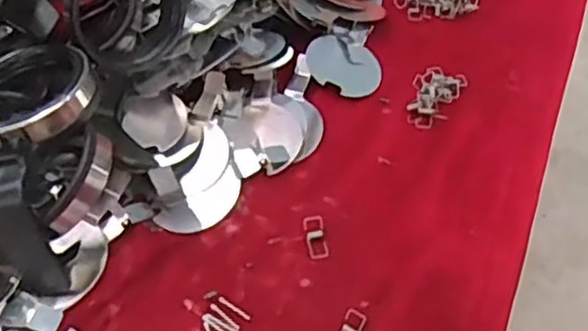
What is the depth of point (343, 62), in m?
0.487
